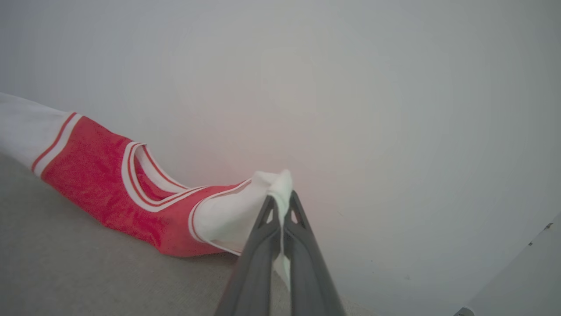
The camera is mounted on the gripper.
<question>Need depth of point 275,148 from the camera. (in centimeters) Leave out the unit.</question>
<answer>34.5</answer>
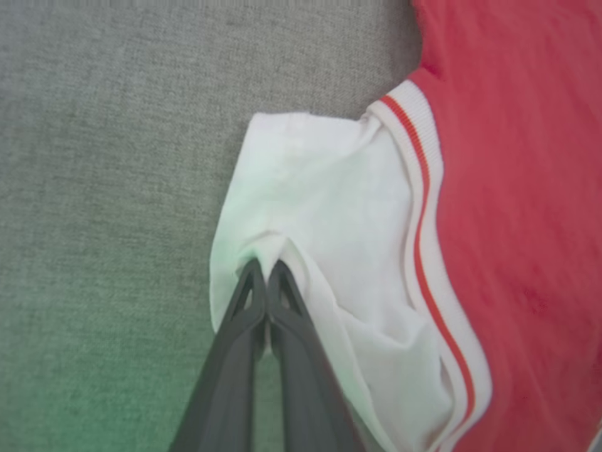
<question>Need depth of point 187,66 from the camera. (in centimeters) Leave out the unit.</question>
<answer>11.2</answer>
